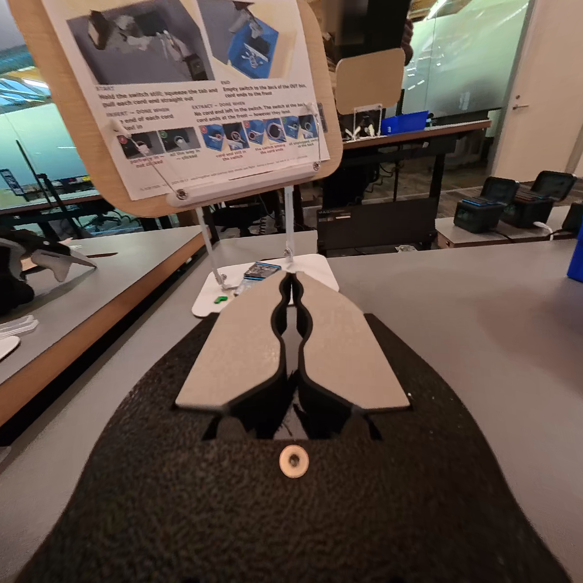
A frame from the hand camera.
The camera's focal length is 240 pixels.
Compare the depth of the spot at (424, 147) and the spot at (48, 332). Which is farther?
spot at (424, 147)
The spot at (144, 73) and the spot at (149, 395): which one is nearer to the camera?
spot at (149, 395)
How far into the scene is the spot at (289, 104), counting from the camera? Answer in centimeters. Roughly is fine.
34
